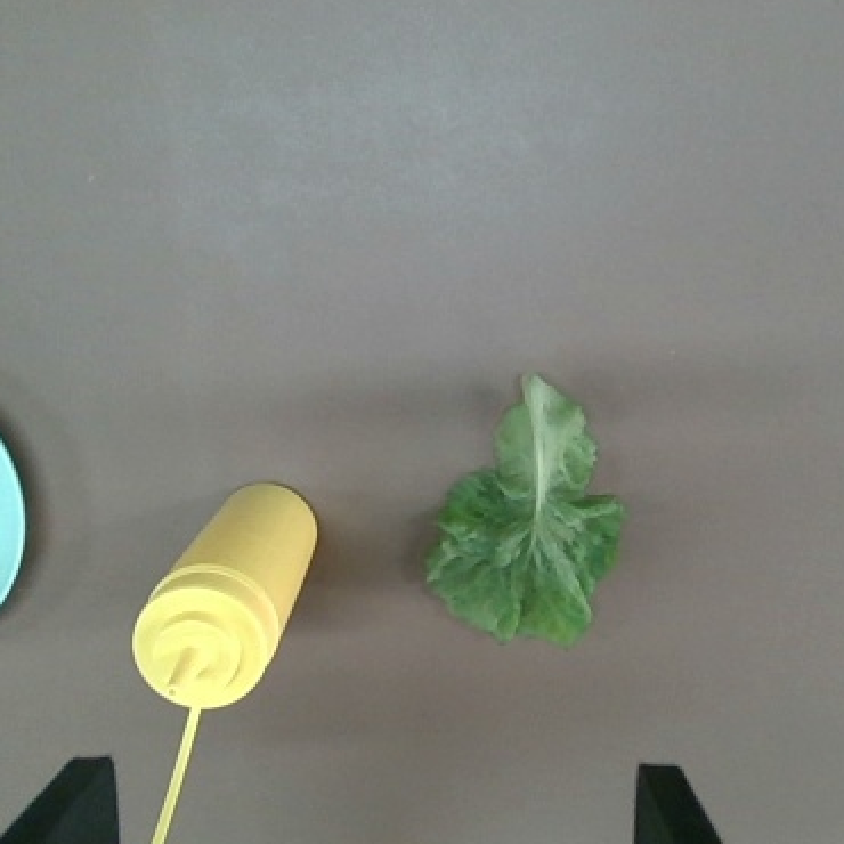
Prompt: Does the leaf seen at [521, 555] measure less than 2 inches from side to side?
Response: no

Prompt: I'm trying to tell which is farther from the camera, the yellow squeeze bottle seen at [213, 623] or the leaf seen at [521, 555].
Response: the leaf

